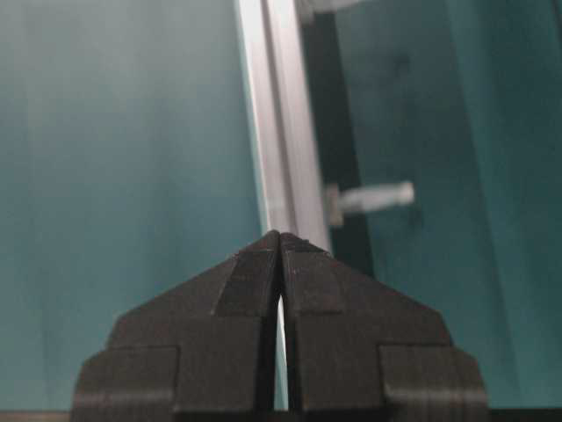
Estimate how far from the lens point [277, 168] is. Measure in centimetres. Answer in JSON.
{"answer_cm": 29.2}
What's the 3D distance point [475, 182] to point [548, 315] (centimetres)? Answer in JSON.
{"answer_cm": 8.1}
Tell me the distance from the viewpoint to point [519, 294]. Measure in centimetres. Answer in JSON.
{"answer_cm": 31.0}
